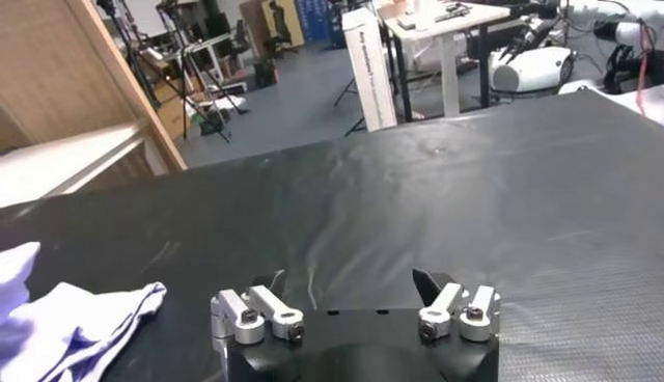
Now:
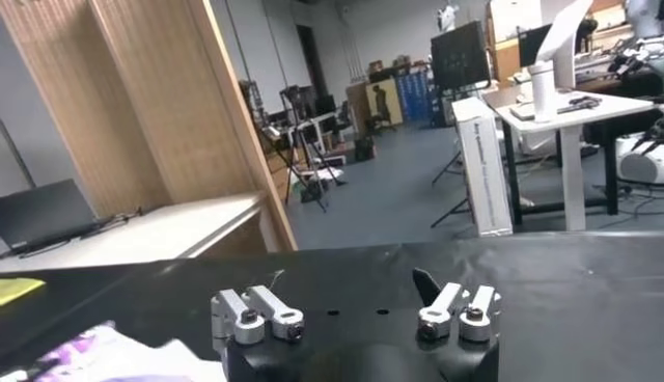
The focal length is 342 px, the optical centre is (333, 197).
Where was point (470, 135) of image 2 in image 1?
[356, 44]
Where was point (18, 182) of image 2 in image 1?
out of view
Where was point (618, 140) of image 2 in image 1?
[492, 54]
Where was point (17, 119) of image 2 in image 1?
out of view
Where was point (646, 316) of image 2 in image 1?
[470, 177]
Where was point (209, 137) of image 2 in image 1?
[62, 58]
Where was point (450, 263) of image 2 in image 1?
[324, 160]
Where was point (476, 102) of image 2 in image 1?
[365, 12]
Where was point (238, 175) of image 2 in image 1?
[111, 104]
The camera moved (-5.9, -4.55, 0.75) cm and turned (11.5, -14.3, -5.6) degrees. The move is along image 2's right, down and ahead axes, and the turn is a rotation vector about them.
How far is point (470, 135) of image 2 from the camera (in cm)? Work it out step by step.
In image 1: (356, 44)
Lens distortion: small
With the camera's turn undone = (356, 44) rotated by (-11.5, 14.3, 5.6) degrees = (452, 122)
Disparity in x = 452 - 470 = -18 px
Pixels from centre = 452 - 333 = 119 px
Depth = (focal length * move right - pixels from centre * move ahead) / disparity = (342 * (-5.9) - 119 * 0.75) / (-18) = (-2017.8 - 89.25) / (-18) = -2107.05 / (-18) = 117.1 cm
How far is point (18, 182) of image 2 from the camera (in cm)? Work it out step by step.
In image 1: out of view, so can't triangulate
Estimated depth: about 290.9 cm
